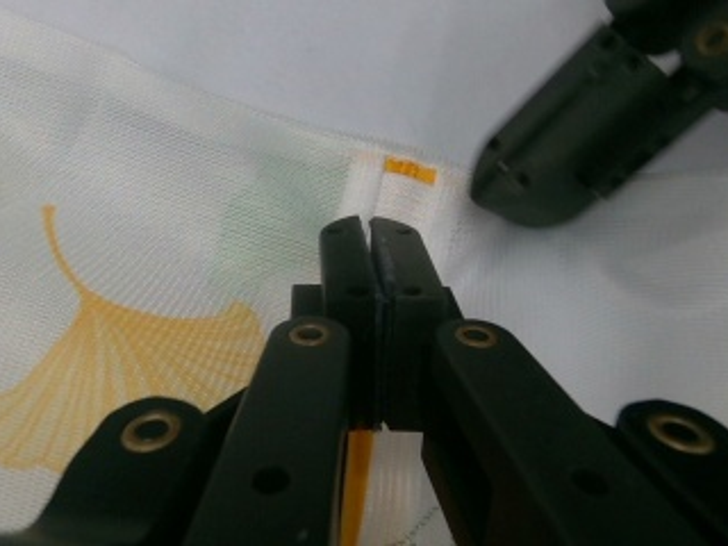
Question: what is distance of the surface at column 149, row 64 to the camera
A. 45 cm
B. 7 cm
C. 13 cm
D. 24 cm
Answer: C. 13 cm

Question: what is distance of the surface at column 101, row 21 to the camera
A. 7 cm
B. 3 cm
C. 13 cm
Answer: C. 13 cm

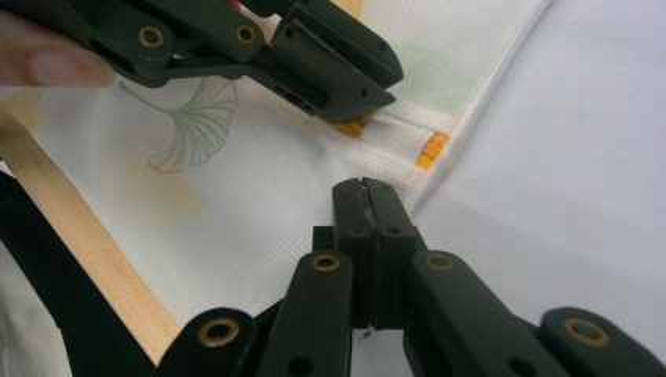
Question: what is distance of the surface at column 203, row 55 to the camera
A. 4 cm
B. 1 cm
C. 2 cm
D. 9 cm
Answer: D. 9 cm

Question: what is distance of the surface at column 239, row 27 to the camera
A. 15 cm
B. 8 cm
C. 5 cm
D. 27 cm
Answer: B. 8 cm

